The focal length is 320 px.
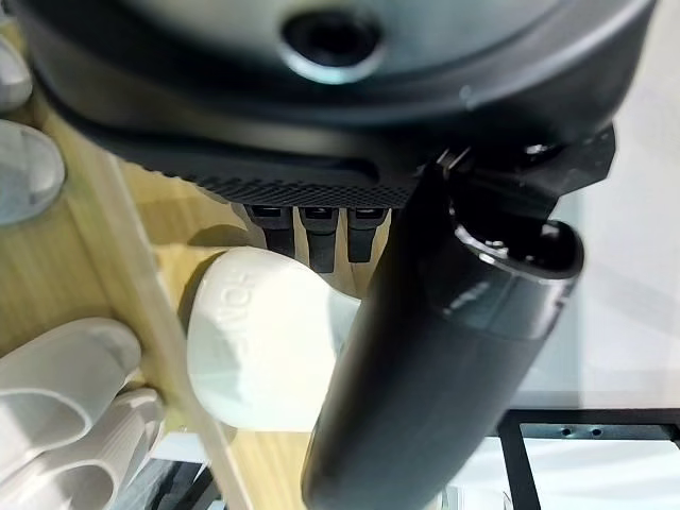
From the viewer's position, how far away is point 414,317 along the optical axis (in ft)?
0.16

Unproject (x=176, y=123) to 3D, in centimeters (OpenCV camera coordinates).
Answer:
(-2.7, -2.2, 4.9)

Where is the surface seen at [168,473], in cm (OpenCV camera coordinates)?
(-41.0, 45.0, 70.4)

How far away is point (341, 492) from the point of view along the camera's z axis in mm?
71

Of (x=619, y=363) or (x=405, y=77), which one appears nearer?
(x=405, y=77)

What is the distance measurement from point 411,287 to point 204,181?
0.154 feet

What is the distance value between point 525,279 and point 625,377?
0.43m

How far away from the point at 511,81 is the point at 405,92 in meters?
0.01

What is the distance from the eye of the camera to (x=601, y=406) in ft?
1.22

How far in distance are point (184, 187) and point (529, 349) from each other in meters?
0.14

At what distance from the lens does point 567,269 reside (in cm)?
4.7

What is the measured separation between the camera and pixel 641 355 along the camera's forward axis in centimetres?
34.0

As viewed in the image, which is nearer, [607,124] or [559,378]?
[607,124]

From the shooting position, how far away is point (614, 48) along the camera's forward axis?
0.131 ft

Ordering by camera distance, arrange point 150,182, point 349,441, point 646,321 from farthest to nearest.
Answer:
point 646,321, point 150,182, point 349,441

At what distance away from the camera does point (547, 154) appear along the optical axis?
0.05 metres

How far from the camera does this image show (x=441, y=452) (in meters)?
0.06

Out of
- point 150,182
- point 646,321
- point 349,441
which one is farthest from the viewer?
point 646,321

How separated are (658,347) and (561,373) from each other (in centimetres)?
9.5

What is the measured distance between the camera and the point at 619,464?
0.38 meters

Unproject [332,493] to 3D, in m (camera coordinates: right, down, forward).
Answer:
(-0.005, 0.051, 0.072)

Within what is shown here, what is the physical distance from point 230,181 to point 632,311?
0.41 meters

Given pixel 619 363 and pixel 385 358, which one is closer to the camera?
pixel 385 358
